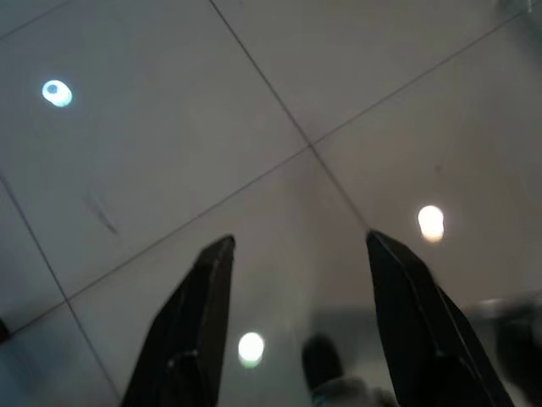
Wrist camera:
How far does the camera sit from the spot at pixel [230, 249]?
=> It's about 10.5cm away.
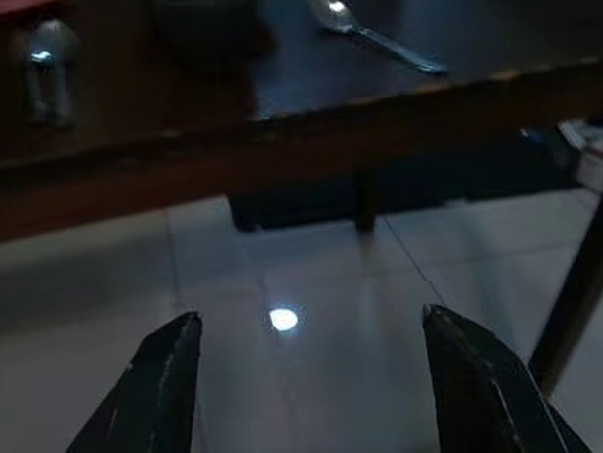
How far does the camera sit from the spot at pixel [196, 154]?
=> It's about 44.0cm away.
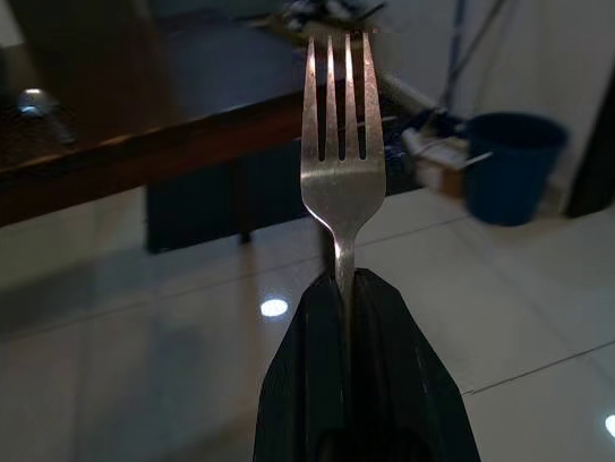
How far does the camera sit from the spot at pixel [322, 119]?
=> It's about 13.9cm away.
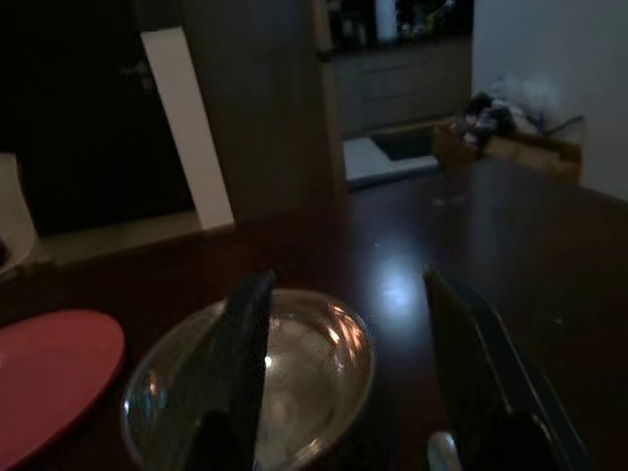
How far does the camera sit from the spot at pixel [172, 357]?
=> It's about 35.0cm away.
